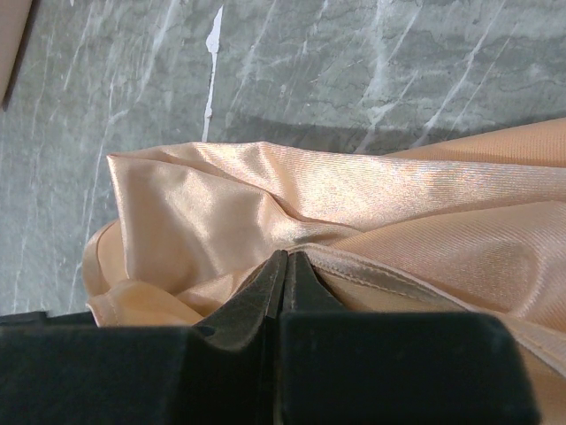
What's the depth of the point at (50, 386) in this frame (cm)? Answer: ~3.1 centimetres
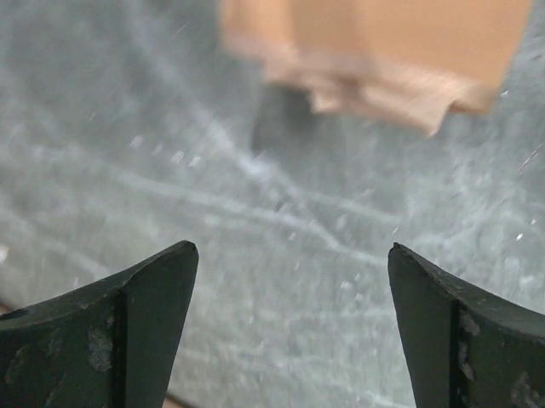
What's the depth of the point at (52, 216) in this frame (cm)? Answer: ~22.8 centimetres
